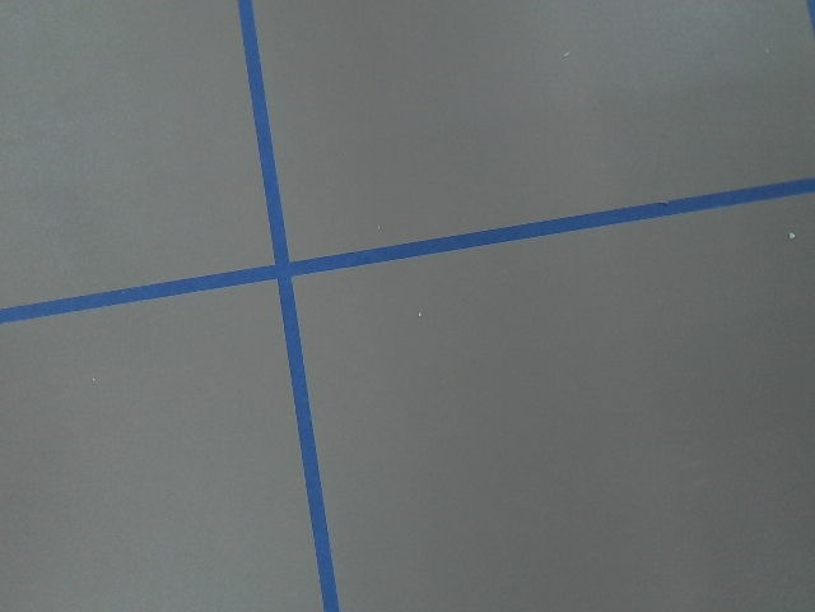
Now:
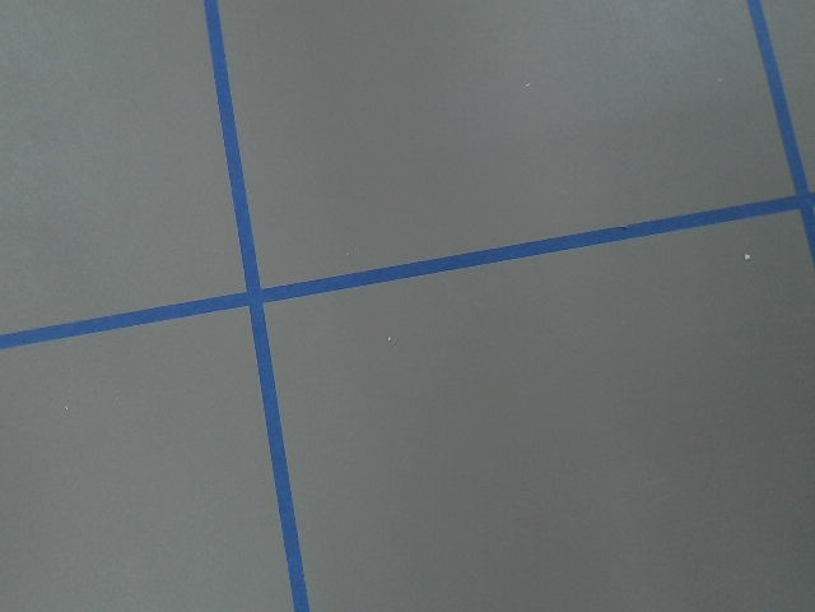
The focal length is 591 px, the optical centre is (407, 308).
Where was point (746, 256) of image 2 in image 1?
[791, 235]
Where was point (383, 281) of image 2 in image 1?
[414, 255]
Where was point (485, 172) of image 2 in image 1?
[521, 145]
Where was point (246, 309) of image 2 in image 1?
[274, 282]
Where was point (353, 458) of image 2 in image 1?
[381, 435]
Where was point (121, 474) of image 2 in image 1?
[148, 446]
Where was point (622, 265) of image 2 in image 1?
[660, 243]
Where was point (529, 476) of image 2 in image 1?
[560, 456]
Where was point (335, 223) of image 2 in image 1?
[365, 196]
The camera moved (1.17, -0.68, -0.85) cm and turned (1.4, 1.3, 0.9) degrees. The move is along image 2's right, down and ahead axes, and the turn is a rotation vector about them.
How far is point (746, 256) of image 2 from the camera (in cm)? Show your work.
Same point in image 1: (791, 235)
Lens distortion: small
Corrected for the turn = (791, 235) rotated by (-1.4, -1.3, -0.9) degrees = (770, 245)
Shift in x = 770 − 746 = 24 px
Pixels from centre = 770 − 407 = 363 px
Depth = (focal length × move right − pixels from centre × move ahead) ÷ shift = (591 × 1.17 − 363 × (-0.85)) ÷ 24 = (691.47 − (-308.55)) ÷ 24 = 1000.02 ÷ 24 = 41.7 cm
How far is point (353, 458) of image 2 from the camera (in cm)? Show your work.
Same point in image 1: (381, 435)
Lens distortion: small
Corrected for the turn = (381, 435) rotated by (-1.4, -1.3, -0.9) degrees = (369, 451)
Shift in x = 369 − 353 = 16 px
Pixels from centre = 369 − 407 = -38 px
Depth = (focal length × move right − pixels from centre × move ahead) ÷ shift = (591 × 1.17 − (-38) × (-0.85)) ÷ 16 = (691.47 − 32.3) ÷ 16 = 659.17 ÷ 16 = 41.2 cm
